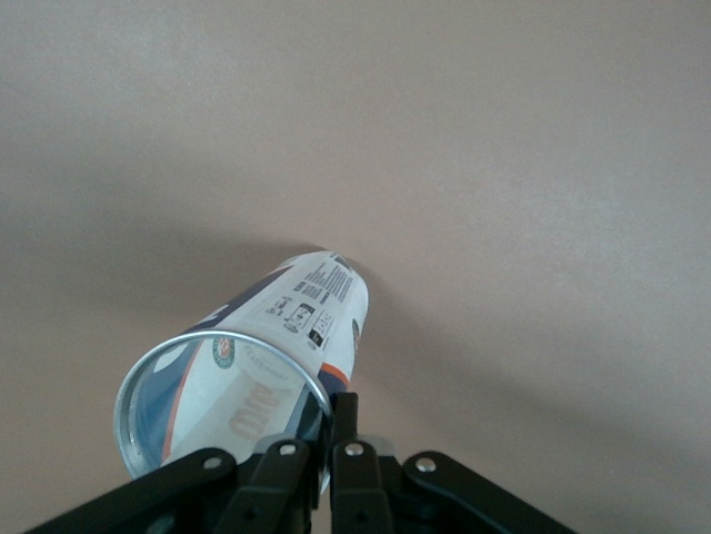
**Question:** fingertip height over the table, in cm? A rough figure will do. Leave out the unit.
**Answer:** 19

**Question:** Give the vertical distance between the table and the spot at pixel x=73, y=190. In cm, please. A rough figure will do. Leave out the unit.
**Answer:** 0

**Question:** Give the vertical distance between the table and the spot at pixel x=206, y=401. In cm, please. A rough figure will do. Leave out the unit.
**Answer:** 17

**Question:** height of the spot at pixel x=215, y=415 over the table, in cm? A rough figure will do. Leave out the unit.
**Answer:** 17

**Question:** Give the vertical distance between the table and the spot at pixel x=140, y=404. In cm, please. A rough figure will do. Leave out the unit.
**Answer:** 19

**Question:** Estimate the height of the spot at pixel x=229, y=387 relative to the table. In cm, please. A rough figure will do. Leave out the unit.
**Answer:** 15

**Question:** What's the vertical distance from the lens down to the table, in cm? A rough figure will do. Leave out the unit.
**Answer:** 34

